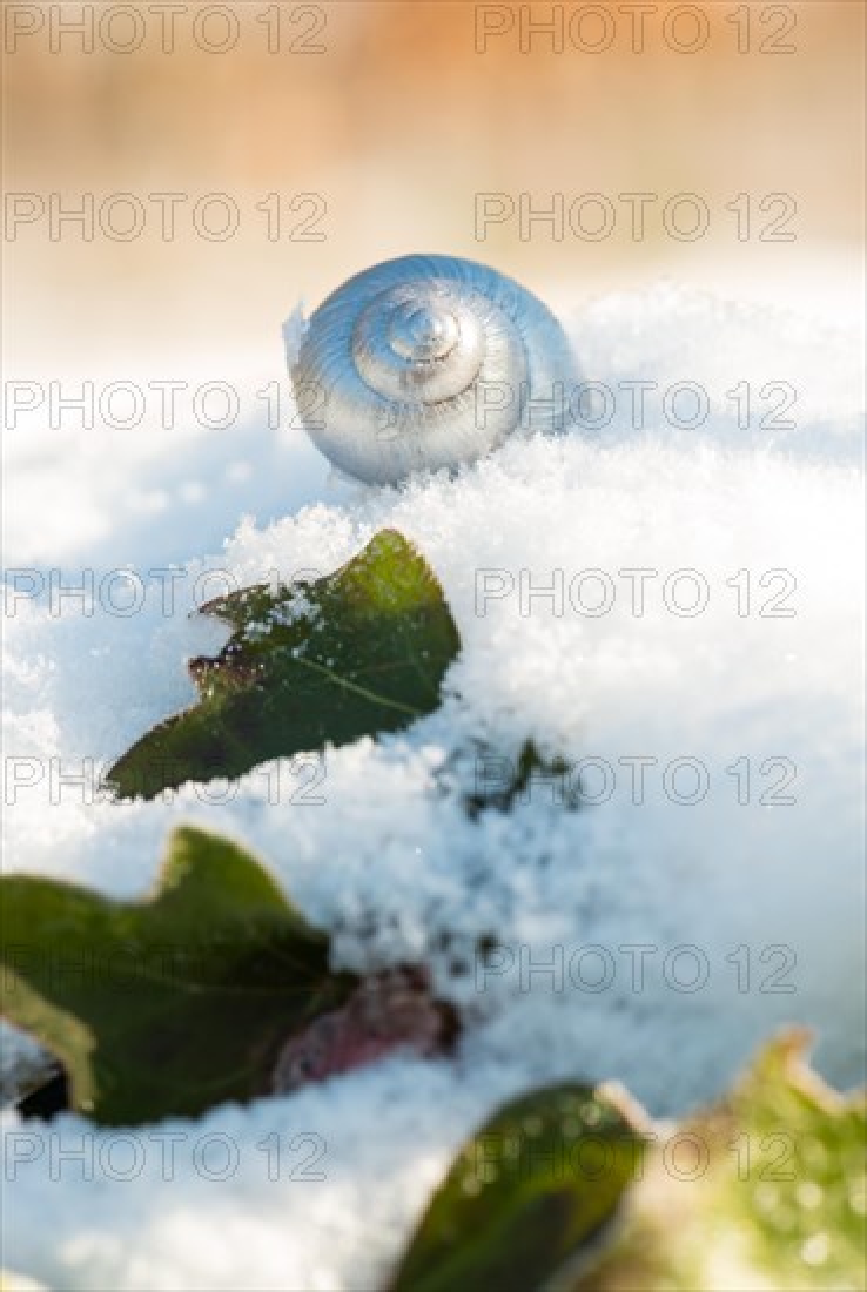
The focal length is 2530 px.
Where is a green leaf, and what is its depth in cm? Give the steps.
Position in the image: (306, 670)
Endpoints: (109, 783), (438, 590)
Size in the image = √((438 - 109)² + (783 - 590)²) = 381 px
Physical size ≈ 3.7 cm
Distance = focal length · physical size / size in the image = 2530 · 3.7 / 381 = 24.6 cm
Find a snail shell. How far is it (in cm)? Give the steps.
Position in the image: (426, 367)
Endpoints: (294, 386), (569, 348)
Size in the image = √((569 - 294)² + (386 - 348)²) = 278 px
Physical size ≈ 3.5 cm
Distance = focal length · physical size / size in the image = 2530 · 3.5 / 278 = 31.9 cm
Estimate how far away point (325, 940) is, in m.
0.21
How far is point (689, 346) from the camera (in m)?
0.34
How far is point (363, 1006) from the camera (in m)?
0.21
